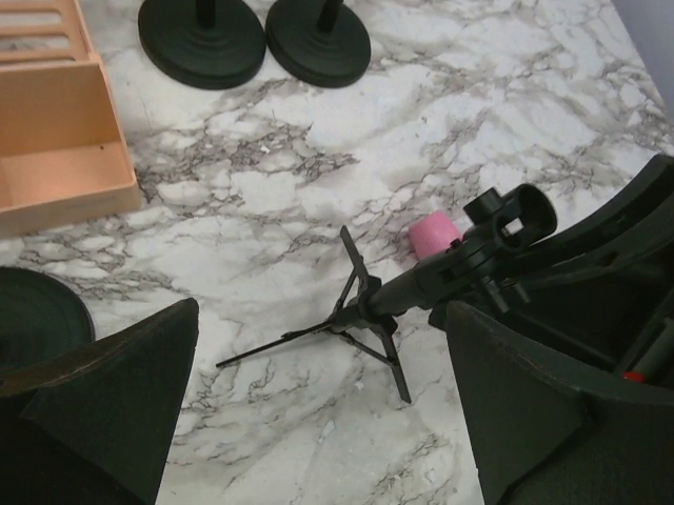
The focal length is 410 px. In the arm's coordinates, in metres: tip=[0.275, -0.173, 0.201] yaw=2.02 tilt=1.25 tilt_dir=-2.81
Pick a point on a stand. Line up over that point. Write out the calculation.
Stand: at (206, 44)
Going straight down, the gripper lands at: (246, 363)
Gap right in the image ≈ -0.061 m
Gap up in the image ≈ 0.270 m
Image right, in the arm's axes = (cos(yaw), sin(yaw)) = (cos(2.02), sin(2.02)) = (-0.434, 0.901)
Image up, in the arm's axes = (-sin(yaw), cos(yaw)) = (-0.901, -0.434)
Move = gap right × image right + gap up × image up = -0.061 × (-0.434, 0.901) + 0.270 × (-0.901, -0.434) = (-0.217, -0.172) m
Target = tip + move = (0.275, -0.173) + (-0.217, -0.172) = (0.058, -0.345) m
Length of the move = √((-0.217)² + (-0.172)²) = 0.277 m
Lined up before moving (within 0.02 m)? 0.277 ≥ 0.02, so no
